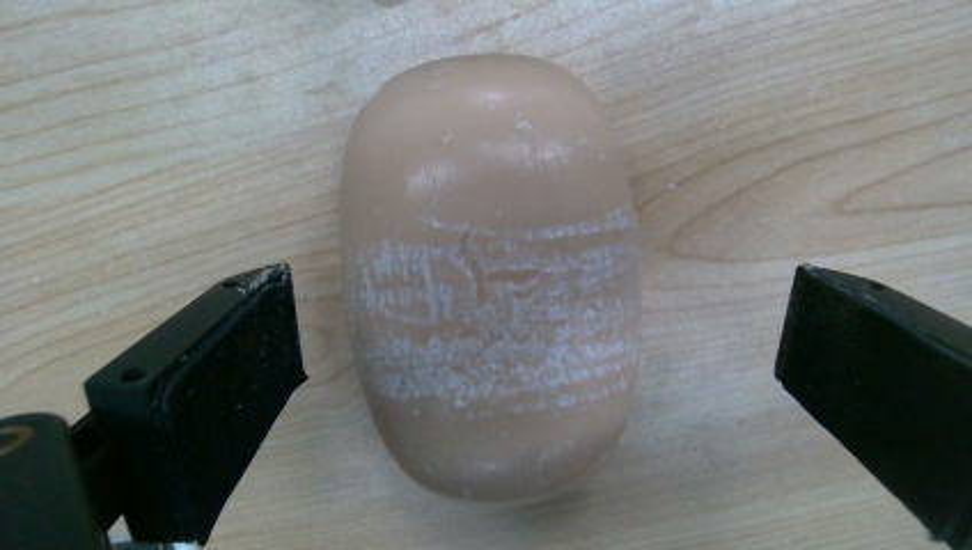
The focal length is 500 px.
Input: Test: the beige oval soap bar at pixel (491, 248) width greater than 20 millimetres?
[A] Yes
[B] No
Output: A
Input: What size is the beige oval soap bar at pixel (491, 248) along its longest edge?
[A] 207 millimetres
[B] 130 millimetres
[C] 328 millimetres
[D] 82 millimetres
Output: D
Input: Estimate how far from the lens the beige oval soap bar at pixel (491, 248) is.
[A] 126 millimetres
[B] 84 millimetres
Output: B
